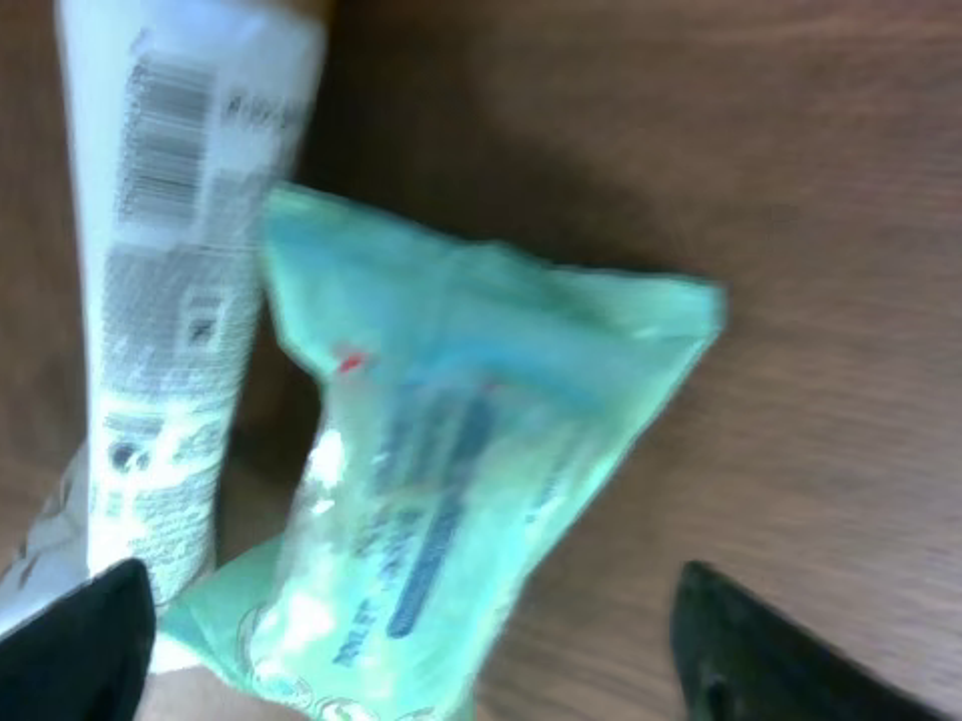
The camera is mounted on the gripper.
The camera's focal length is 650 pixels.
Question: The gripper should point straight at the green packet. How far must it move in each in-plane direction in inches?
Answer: 0.6 inches to the right and 0.9 inches up, then it's aligned.

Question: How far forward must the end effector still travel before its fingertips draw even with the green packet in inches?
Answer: Still 1.3 inches.

